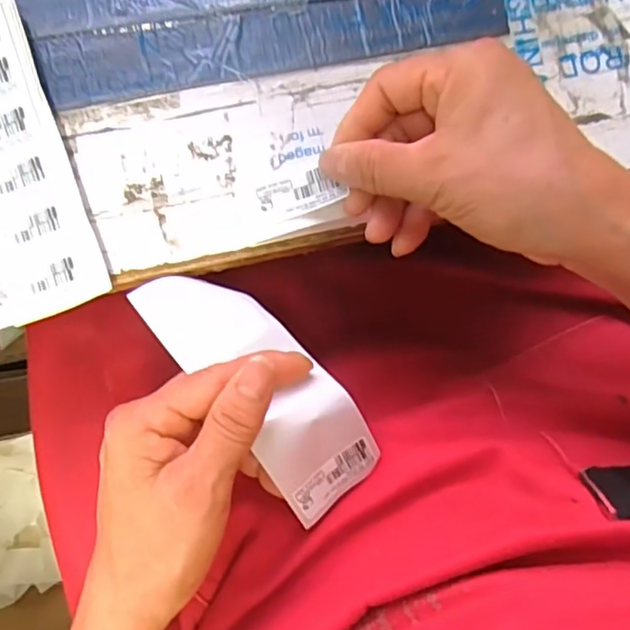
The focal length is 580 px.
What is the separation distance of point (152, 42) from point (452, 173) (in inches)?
7.10

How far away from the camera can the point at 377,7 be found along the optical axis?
0.31m

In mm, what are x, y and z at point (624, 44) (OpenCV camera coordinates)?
(172, -150, 320)

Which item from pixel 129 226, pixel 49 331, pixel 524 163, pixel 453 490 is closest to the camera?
pixel 524 163

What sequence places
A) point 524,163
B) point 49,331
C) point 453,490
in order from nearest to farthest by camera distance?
point 524,163 < point 453,490 < point 49,331

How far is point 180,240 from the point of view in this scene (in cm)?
29.8

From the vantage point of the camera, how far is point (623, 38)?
0.32 metres

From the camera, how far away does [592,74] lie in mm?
319

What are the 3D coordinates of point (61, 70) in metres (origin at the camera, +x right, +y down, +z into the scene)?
(-0.130, -0.125, 0.295)

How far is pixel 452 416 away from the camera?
0.31m

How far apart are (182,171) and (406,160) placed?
0.12 meters

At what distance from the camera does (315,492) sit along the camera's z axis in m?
0.28

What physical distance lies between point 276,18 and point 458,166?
0.15 meters

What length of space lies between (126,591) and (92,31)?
0.879 feet

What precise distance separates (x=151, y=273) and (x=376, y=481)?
0.15m

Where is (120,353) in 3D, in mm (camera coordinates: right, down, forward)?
(-122, 24, 363)

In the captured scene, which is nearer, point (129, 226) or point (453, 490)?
point (453, 490)

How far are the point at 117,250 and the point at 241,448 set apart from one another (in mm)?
128

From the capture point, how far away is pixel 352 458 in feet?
0.92

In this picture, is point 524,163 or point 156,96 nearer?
point 524,163

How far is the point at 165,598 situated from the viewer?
22.6cm

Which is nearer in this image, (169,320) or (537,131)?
(537,131)

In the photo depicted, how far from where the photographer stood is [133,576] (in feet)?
0.74
